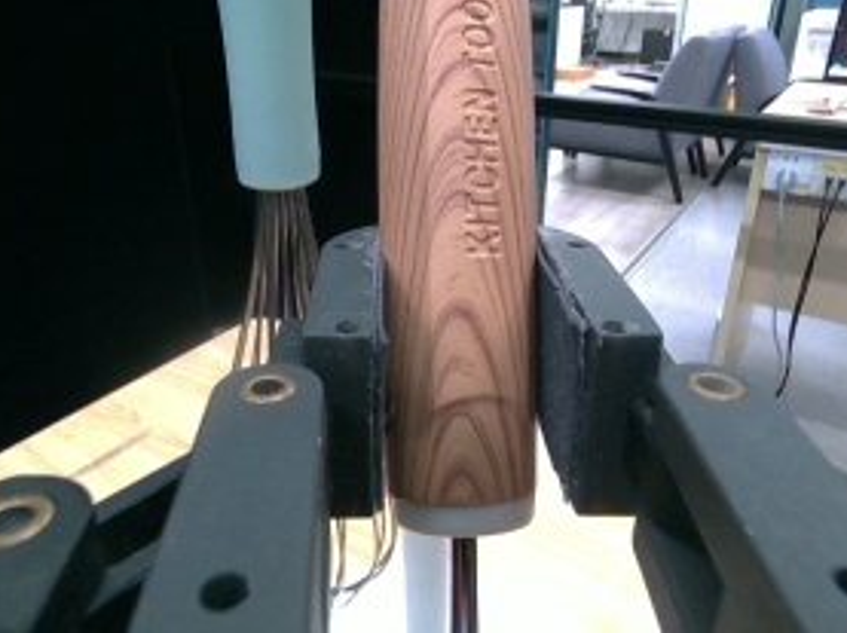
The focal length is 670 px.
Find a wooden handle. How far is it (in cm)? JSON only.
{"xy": [457, 145], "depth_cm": 9.2}
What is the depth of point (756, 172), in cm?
136.8
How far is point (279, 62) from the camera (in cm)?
14.7
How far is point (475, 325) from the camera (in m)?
0.090
